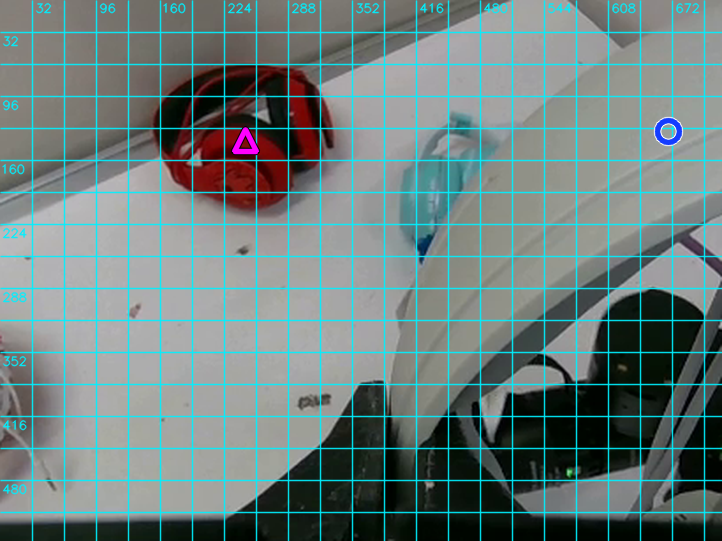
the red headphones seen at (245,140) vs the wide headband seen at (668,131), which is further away The red headphones.
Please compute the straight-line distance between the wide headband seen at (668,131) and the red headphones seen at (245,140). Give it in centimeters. 57.8 cm.
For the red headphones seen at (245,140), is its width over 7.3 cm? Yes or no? Yes.
